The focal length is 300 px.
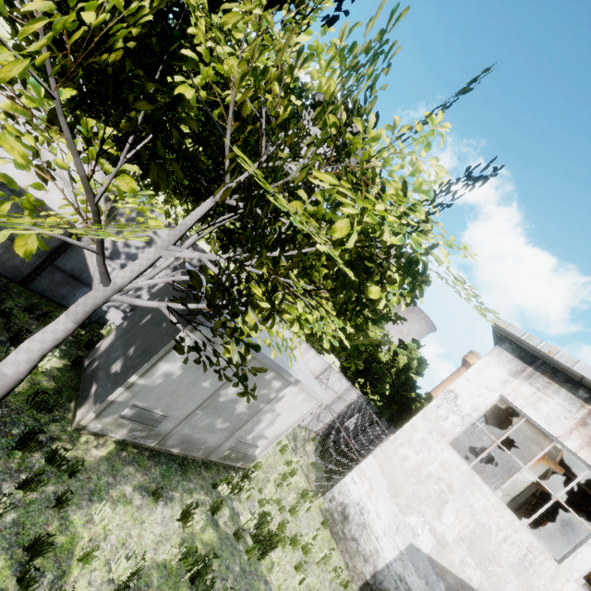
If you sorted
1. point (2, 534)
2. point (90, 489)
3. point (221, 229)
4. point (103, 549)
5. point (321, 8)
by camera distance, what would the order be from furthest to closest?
point (221, 229) → point (90, 489) → point (103, 549) → point (2, 534) → point (321, 8)

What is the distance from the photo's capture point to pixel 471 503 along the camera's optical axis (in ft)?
30.9

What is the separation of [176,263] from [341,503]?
1061cm

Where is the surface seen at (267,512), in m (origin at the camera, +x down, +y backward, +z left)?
(6.37, -8.69, 0.83)

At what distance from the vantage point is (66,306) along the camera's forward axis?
8.07 metres

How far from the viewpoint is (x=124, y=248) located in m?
7.96

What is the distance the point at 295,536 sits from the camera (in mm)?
8648

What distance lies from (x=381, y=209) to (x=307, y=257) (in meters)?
2.45

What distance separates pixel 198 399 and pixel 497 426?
1893cm

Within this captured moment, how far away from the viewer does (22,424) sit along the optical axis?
5094mm

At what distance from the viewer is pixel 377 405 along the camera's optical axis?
2055 cm

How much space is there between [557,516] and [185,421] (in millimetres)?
48784

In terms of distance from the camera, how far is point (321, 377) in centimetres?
1532

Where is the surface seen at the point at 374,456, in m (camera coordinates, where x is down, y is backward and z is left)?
(6.30, -11.55, -3.09)

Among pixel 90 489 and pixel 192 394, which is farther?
pixel 192 394

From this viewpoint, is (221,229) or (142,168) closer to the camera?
(142,168)

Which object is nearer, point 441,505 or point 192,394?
point 192,394

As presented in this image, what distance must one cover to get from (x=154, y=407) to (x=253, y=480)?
4.91m

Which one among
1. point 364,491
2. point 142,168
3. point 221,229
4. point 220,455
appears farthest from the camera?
point 221,229

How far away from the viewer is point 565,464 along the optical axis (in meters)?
17.3

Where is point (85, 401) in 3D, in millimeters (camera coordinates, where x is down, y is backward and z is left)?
(2159, -6035, 4291)

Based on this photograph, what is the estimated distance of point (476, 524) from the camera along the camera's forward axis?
29.9 ft

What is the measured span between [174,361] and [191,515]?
3.30 meters
